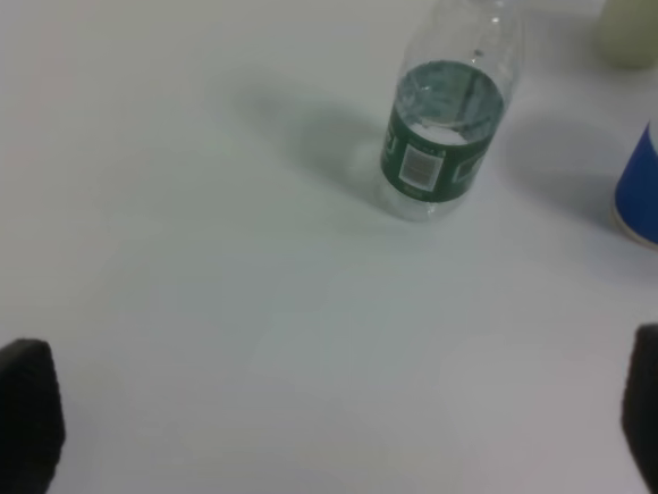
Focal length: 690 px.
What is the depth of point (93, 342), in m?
0.353
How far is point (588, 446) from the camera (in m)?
0.331
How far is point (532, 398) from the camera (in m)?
0.345
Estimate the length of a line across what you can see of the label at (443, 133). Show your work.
Actual size: about 5.5 cm
Edges: (392, 110), (485, 152)
Size in the image = sqrt((485 - 392)^2 + (152 - 110)^2) = 102 px
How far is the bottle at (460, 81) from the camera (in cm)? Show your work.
Actual size: about 5.6 cm
Edges: (403, 65), (511, 95)
Size in the image = sqrt((511 - 403)^2 + (95 - 65)^2) = 112 px
Depth = focal length * actual size / size in the image = 690 * 5.6 / 112 = 34.5 cm
